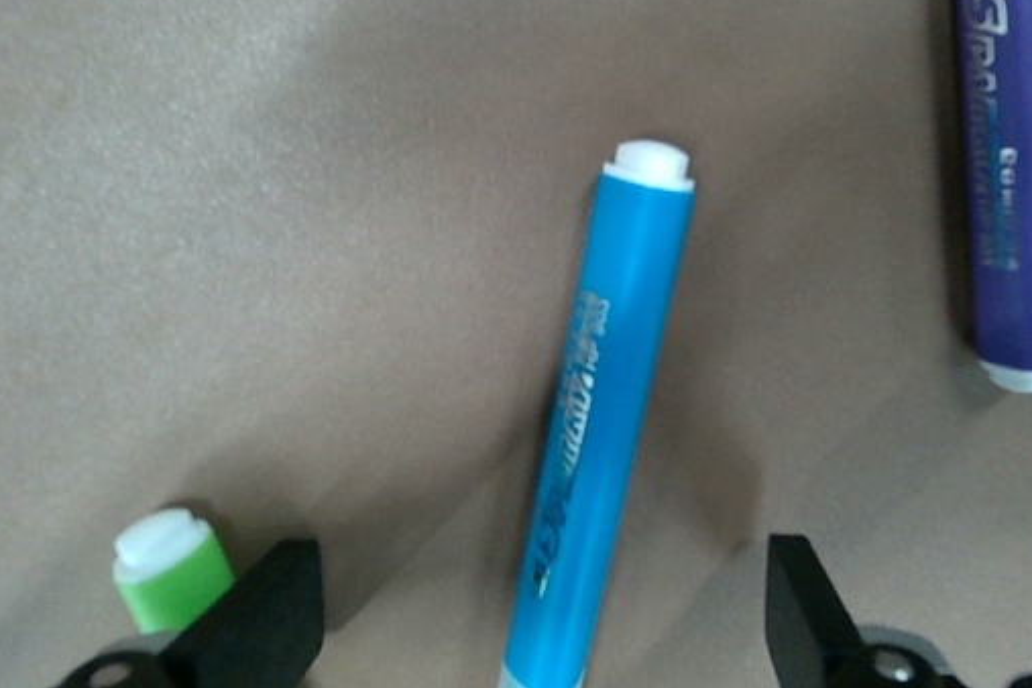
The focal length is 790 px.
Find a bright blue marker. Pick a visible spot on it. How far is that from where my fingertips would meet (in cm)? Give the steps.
Where the fingertips would meet: pixel (551, 554), depth ~ 16.4 cm
Bright blue marker: pixel (595, 459), depth ~ 13.4 cm
Ahead = object depth - fingertip depth = 13.4 - 16.4 = -3.0 cm
Right of the fingertips ~ 0.9 cm
Down from the fingertips ~ -2.7 cm
Straight-line distance = sqrt(ahead**2 + right**2 + down**2) = sqrt((-3.0)**2 + 0.9**2 + (-2.7)**2) = 4.1 cm
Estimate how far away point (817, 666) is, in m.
0.115
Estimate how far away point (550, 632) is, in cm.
14.1
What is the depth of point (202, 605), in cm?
13.3
